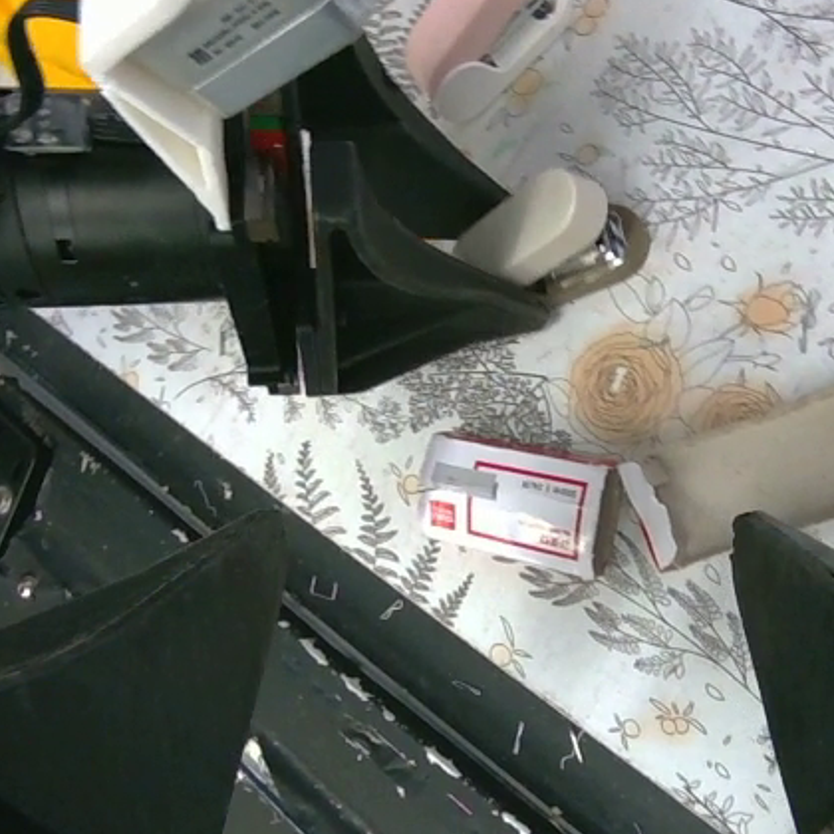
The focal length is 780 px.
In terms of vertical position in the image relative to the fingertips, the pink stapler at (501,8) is further up.
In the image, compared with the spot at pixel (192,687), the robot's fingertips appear higher.
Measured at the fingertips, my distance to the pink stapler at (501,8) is 21.0cm.
